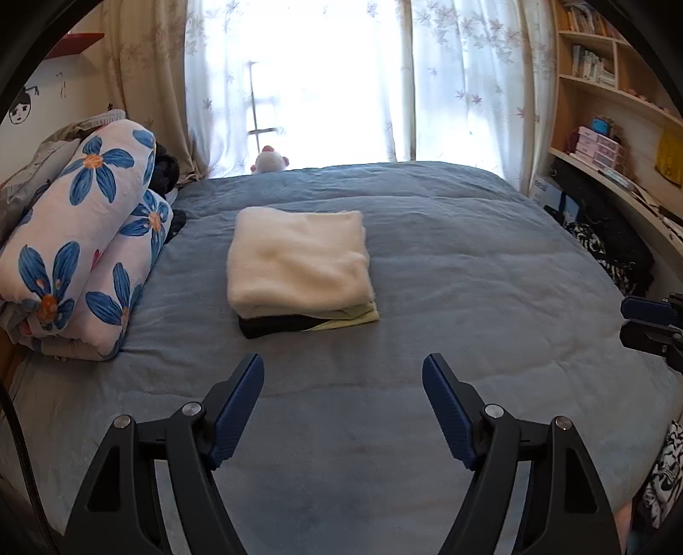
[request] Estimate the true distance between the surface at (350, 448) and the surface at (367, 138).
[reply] About 49.5 inches apart.
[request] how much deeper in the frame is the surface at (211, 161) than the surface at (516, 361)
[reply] Depth difference is 27.0 inches.
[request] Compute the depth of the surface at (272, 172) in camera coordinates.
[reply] Approximately 44.3 inches.
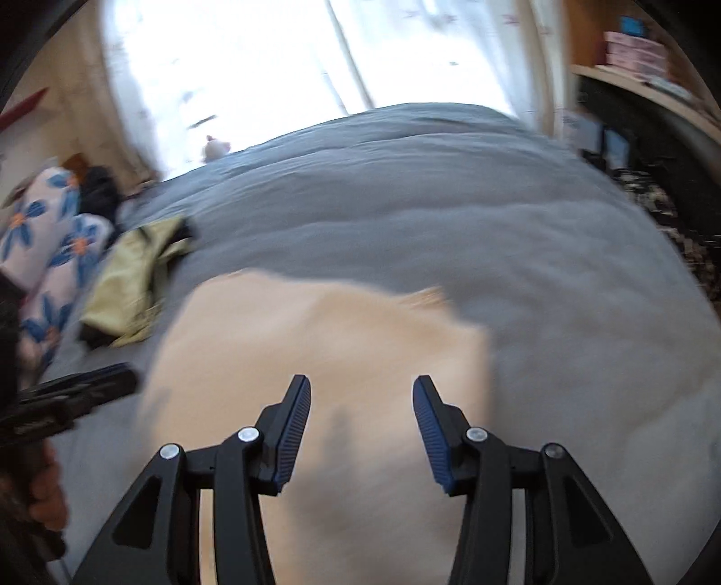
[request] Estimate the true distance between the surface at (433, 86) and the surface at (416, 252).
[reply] About 36.5 inches apart.
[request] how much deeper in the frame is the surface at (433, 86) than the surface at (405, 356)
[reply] Depth difference is 22.7 inches.
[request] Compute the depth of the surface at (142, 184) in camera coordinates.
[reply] Approximately 36.5 inches.
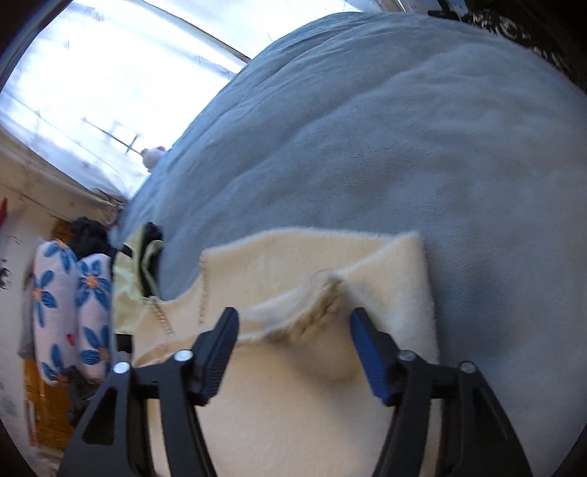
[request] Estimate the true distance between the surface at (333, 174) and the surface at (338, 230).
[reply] About 2.7 inches apart.
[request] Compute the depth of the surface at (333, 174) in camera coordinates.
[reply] Approximately 9.1 inches.
